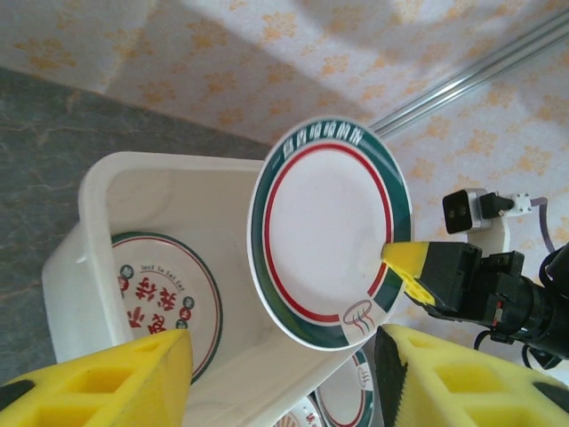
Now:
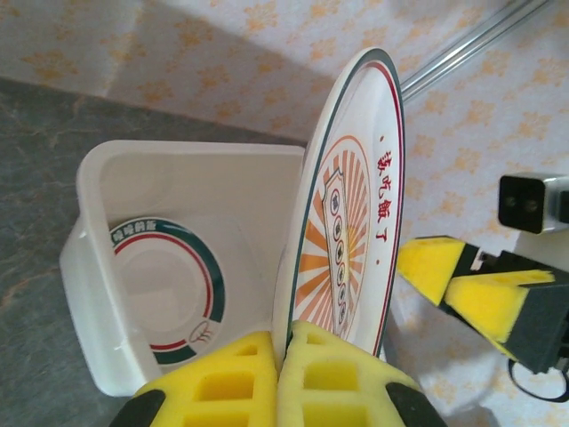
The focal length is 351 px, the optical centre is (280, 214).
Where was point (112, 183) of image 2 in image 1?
[114, 197]
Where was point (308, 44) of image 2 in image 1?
[322, 59]
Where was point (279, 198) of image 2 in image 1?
hidden
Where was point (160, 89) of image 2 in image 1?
[163, 90]
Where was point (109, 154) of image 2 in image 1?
[117, 167]
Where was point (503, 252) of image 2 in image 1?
moved
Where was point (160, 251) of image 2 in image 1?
[154, 267]
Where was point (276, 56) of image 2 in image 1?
[287, 67]
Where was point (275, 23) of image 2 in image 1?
[292, 34]
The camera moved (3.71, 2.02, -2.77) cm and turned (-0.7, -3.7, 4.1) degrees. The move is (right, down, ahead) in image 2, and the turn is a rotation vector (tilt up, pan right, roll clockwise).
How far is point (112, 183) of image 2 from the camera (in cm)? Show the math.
In image 1: (114, 197)
Lens distortion: small
Corrected for the turn = (114, 197) rotated by (0.7, 3.7, -4.1) degrees = (140, 204)
Shift in x = 140 - 112 = 28 px
Pixels from centre = 140 - 280 = -140 px
Depth = (focal length × move right - pixels from centre × move ahead) / shift = (351 × 3.71 - (-140) × (-2.77)) / 28 = (1302.21 - 387.8) / 28 = 914.41 / 28 = 32.7 cm
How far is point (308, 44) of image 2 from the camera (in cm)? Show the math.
In image 1: (322, 59)
Lens distortion: small
Corrected for the turn = (322, 59) rotated by (0.7, 3.7, -4.1) degrees = (334, 49)
Shift in x = 334 - 308 = 26 px
Pixels from centre = 334 - 280 = 54 px
Depth = (focal length × move right - pixels from centre × move ahead) / shift = (351 × 3.71 - 54 × (-2.77)) / 26 = (1302.21 - (-149.58)) / 26 = 1451.79 / 26 = 55.8 cm
